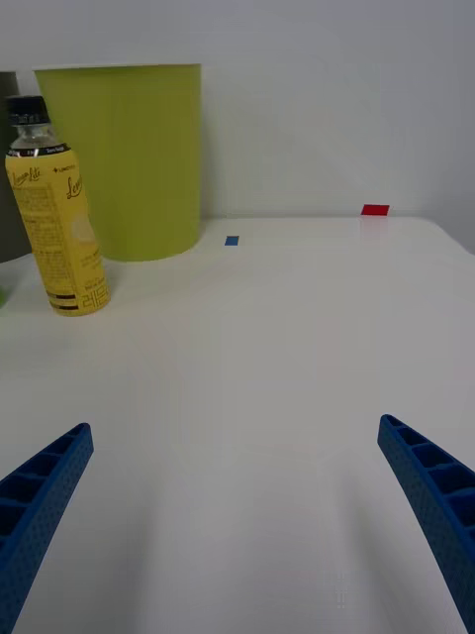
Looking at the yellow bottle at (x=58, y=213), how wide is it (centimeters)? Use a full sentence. A gripper closing on the yellow bottle at (x=58, y=213) needs an opening of about 6.3 cm.
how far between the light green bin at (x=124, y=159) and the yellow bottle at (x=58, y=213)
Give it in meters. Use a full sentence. Measured in 3D, the distance from the light green bin at (x=124, y=159) to the yellow bottle at (x=58, y=213) is 0.135 m.
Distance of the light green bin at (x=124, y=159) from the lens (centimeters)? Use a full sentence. The light green bin at (x=124, y=159) sits 45.7 cm from the camera.
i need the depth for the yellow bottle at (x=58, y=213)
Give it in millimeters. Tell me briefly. The depth of the yellow bottle at (x=58, y=213) is 360 mm.
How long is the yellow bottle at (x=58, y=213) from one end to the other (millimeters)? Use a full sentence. Measured along its longest side, the yellow bottle at (x=58, y=213) is about 205 mm.
